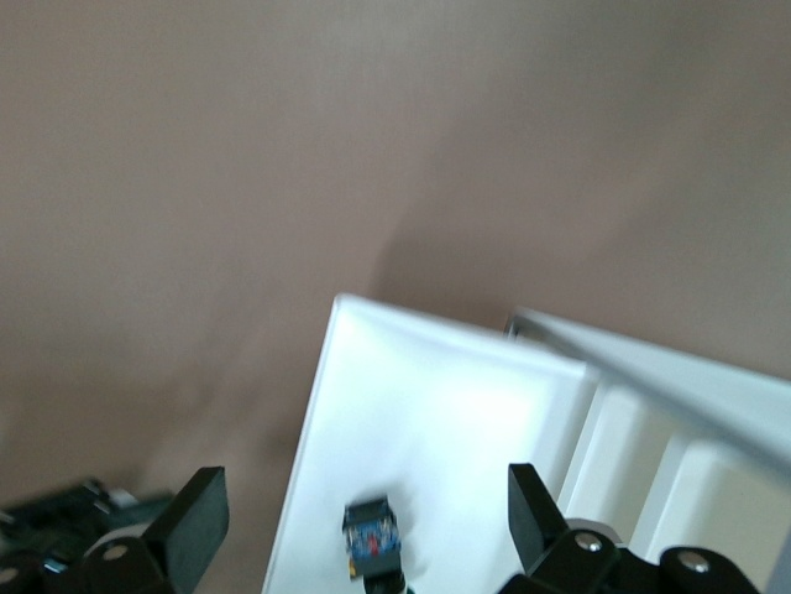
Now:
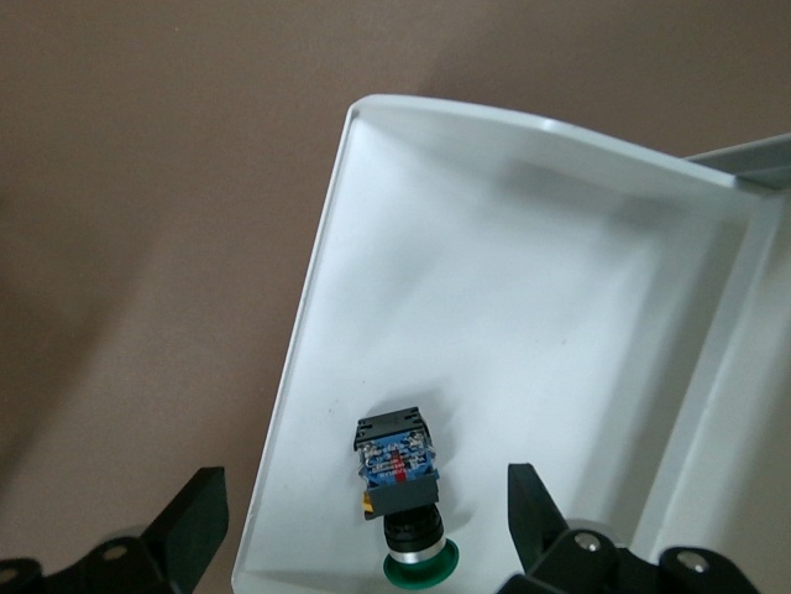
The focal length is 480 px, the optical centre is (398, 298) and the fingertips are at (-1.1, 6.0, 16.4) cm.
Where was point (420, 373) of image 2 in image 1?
[388, 471]
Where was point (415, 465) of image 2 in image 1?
[384, 544]
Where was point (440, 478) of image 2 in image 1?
[403, 547]
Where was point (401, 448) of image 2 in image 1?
[375, 533]
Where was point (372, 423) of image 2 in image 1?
[355, 510]
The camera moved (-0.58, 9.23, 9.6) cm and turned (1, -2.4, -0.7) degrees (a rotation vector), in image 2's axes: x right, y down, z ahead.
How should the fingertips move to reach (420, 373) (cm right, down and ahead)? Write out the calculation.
Same point in image 1: (388, 471)
Lens distortion: small
With the camera's turn undone = (388, 471) rotated by (-1, 2.4, 0.7) degrees = (406, 480)
Disparity in y = 480 − 373 = 107 px
Pixels from centre = 480 − 298 = 182 px
Depth = (focal length × move down − pixels from centre × move ahead) / disparity = (480 × 9.23 − 182 × 9.6) / 107 = (4430.4 − 1747.2) / 107 = 2683.2 / 107 = 25.1 cm
Right of the camera = (x − centre x) × depth / focal length = (420 − 398) × 25.1 / 480 = 1.2 cm
Down from the camera = (y − centre y) × depth / focal length = (373 − 298) × 25.1 / 480 = 3.9 cm
From the fingertips = (right, down, depth) − fingertips = (1.2, 3.9, 25.1) − (-1.1, 6.0, 16.4) = (2.3, -2.1, 8.7) cm
Is that point where the fingertips would close? no
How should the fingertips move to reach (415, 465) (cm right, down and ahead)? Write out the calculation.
Same point in image 1: (384, 544)
Lens distortion: small
With the camera's turn undone = (384, 544) rotated by (-1, 2.4, 0.7) degrees = (401, 554)
Disparity in y = 554 − 465 = 89 px
Pixels from centre = 554 − 298 = 256 px
Depth = (focal length × move down − pixels from centre × move ahead) / disparity = (480 × 9.23 − 256 × 9.6) / 89 = (4430.4 − 2457.6) / 89 = 1972.8 / 89 = 22.2 cm
Right of the camera = (x − centre x) × depth / focal length = (415 − 398) × 22.2 / 480 = 0.8 cm
Down from the camera = (y − centre y) × depth / focal length = (465 − 298) × 22.2 / 480 = 7.7 cm
From the fingertips = (right, down, depth) − fingertips = (0.8, 7.7, 22.2) − (-1.1, 6.0, 16.4) = (1.9, 1.7, 5.8) cm
Is that point where the fingertips would close? no
